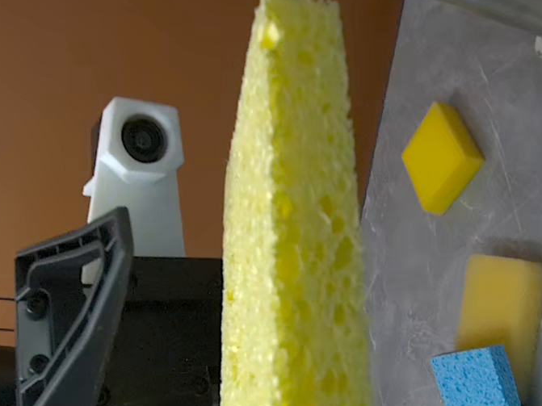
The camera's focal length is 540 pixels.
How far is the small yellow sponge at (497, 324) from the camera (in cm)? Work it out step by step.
Real size ≈ 6.7 cm
Opposite edges: (460, 319), (538, 331)
Size in the image = √((538 − 460)² + (331 − 319)²) = 79 px
Distance = focal length × real size / size in the image = 540 × 6.7 / 79 = 45.8 cm
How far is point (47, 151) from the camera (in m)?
0.618
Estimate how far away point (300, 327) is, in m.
0.083
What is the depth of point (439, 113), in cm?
55.1
